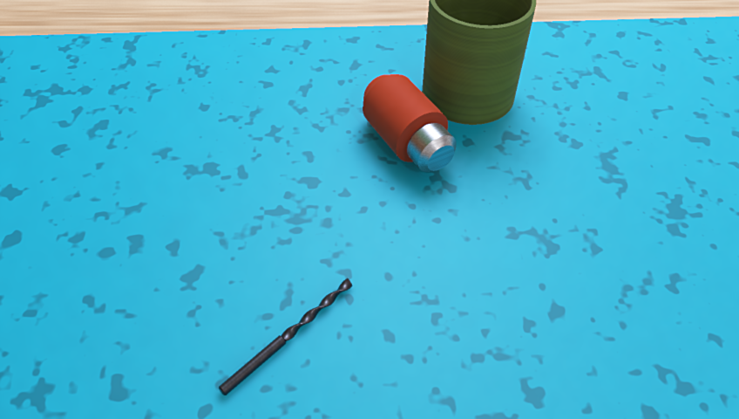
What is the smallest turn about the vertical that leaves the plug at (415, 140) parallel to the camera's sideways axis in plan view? 60 deg.
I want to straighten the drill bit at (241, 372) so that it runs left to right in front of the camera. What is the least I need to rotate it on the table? 46 deg.
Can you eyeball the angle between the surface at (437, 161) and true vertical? 0 deg.
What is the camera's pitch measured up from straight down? 41 deg.
